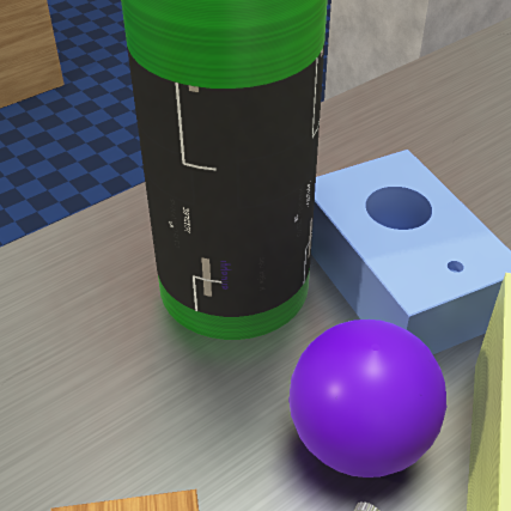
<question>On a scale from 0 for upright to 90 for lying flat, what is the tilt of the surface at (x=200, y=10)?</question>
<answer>27 deg</answer>
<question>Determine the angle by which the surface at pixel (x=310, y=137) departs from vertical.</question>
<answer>1 deg</answer>
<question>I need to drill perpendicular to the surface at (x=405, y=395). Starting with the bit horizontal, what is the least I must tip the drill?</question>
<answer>53 deg</answer>
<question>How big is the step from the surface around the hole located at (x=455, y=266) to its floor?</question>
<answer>0.2 in</answer>
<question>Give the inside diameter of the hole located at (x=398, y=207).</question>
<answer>1.2 in</answer>
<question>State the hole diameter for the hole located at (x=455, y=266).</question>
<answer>0.3 in</answer>
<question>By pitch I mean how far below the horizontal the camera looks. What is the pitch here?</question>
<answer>44 deg</answer>
